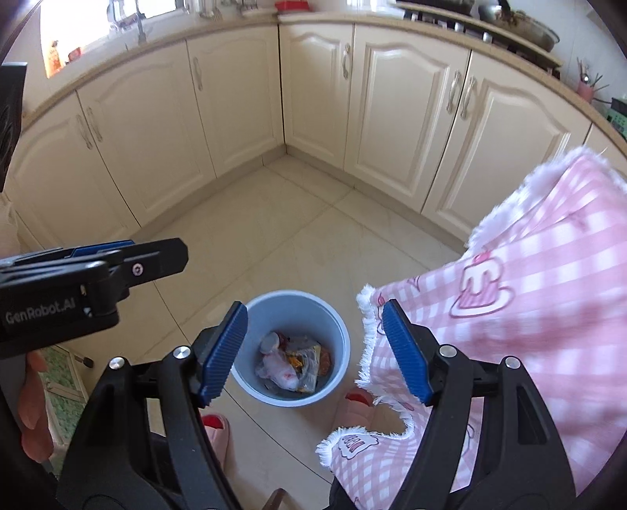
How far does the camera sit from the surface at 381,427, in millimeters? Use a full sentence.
The estimated depth of the surface at 381,427 from the camera is 510 mm.
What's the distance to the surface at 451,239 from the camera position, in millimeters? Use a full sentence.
Looking through the camera, the surface at 451,239 is about 872 mm away.
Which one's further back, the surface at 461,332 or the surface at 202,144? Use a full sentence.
In terms of distance to the camera, between the surface at 461,332 and the surface at 202,144 the larger belongs to the surface at 202,144.
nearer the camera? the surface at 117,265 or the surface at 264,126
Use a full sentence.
Looking at the surface at 117,265 and the surface at 264,126, the camera sits closer to the surface at 117,265.
